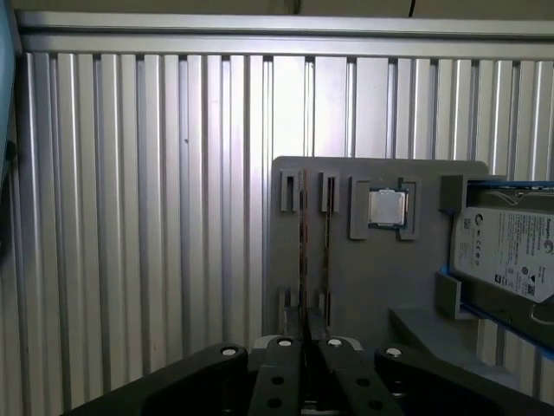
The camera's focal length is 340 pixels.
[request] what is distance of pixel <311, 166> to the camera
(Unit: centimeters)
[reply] 31.6 centimeters
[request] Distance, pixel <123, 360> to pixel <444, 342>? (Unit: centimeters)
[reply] 29.2 centimeters
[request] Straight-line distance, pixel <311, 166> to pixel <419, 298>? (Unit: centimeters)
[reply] 16.4 centimeters
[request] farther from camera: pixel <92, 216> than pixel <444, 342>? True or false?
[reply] True
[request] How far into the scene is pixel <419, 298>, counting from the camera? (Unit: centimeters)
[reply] 32.8 centimeters
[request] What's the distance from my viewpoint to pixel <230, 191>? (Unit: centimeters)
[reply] 32.4 centimeters
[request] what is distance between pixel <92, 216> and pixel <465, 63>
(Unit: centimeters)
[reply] 38.1 centimeters
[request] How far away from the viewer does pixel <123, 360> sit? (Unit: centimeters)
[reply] 33.4 centimeters
